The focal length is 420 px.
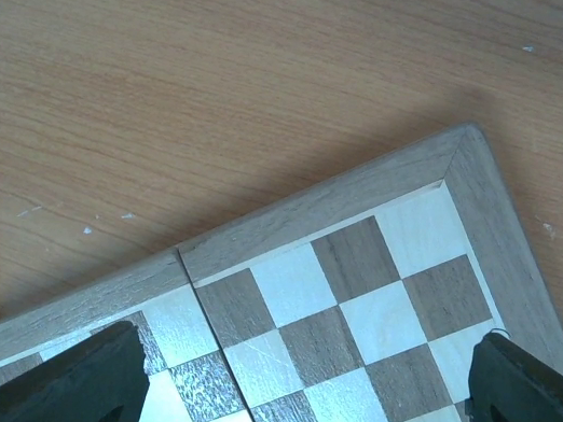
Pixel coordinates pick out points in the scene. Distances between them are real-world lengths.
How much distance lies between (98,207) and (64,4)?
106 mm

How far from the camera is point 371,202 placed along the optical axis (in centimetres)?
18.0

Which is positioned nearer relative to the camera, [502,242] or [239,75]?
[502,242]

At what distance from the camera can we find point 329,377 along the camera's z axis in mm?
191

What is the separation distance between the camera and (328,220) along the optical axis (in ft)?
0.602

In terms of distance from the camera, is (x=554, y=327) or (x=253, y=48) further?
(x=253, y=48)

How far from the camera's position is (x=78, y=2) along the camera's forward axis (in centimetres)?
21.8

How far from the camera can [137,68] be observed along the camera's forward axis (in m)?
0.217

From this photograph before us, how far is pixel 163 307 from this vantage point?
0.655 ft

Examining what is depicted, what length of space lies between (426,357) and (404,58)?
0.452 ft

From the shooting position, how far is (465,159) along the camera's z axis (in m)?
0.172

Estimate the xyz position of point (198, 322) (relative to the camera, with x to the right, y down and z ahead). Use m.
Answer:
(-0.038, 0.051, 0.198)

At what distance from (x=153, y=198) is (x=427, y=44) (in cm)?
15.5

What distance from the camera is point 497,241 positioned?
0.569 ft

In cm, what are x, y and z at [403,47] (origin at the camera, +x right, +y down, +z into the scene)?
(5.8, -7.7, 19.5)

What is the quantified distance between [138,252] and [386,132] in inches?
5.57

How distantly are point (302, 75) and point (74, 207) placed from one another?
13.9 cm

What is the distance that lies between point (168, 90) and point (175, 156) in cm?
3.3

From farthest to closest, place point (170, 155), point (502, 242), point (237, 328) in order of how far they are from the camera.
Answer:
point (170, 155)
point (237, 328)
point (502, 242)

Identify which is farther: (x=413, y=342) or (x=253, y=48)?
(x=253, y=48)

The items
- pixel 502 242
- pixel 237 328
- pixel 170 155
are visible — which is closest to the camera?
pixel 502 242

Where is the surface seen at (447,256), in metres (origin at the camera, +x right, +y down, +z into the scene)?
(0.071, 0.020, 0.177)

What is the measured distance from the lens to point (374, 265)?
0.599 feet
